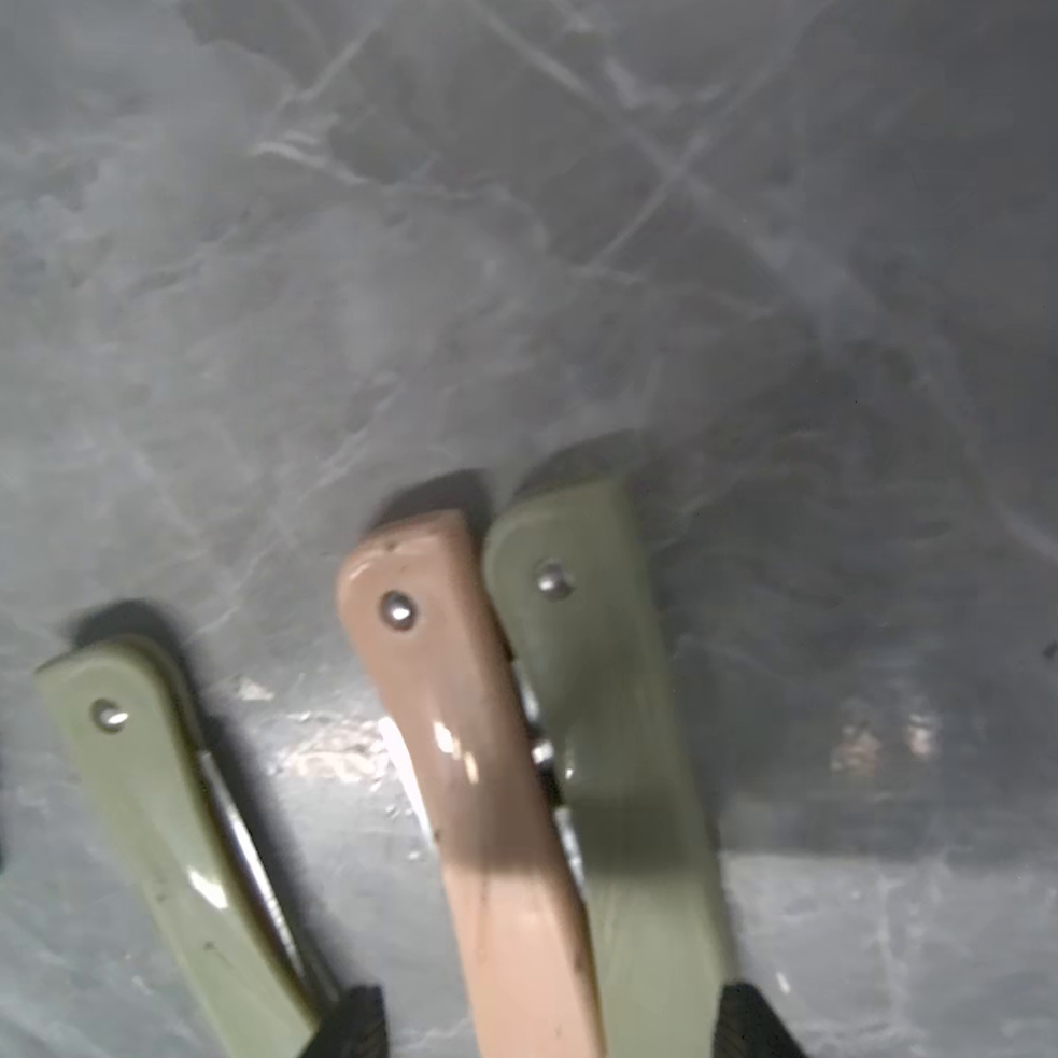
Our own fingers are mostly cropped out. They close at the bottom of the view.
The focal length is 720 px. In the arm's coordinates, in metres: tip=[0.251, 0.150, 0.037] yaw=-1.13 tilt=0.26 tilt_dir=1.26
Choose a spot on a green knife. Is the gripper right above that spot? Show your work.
Green knife: pixel (564, 556)
Where the gripper would land: (559, 906)
Offset right in the picture ≈ 0.000 m
Offset up in the picture ≈ 0.054 m
Picture right, in the arm's axes = (cos(yaw), sin(yaw)) = (cos(-1.13), sin(-1.13)) = (0.427, -0.904)
Picture up, in the arm's axes = (-sin(yaw), cos(yaw)) = (0.904, 0.427)
Move = offset right × picture right + offset up × picture up = 0.000 × (0.427, -0.904) + 0.054 × (0.904, 0.427) = (0.049, 0.023) m
New position = tip + move = (0.251, 0.150) + (0.049, 0.023) = (0.300, 0.173) m
Length of the move = √(0.049² + 0.023²) = 0.054 m
Lined up (within 0.02 m)? 0.054 ≥ 0.02, so no
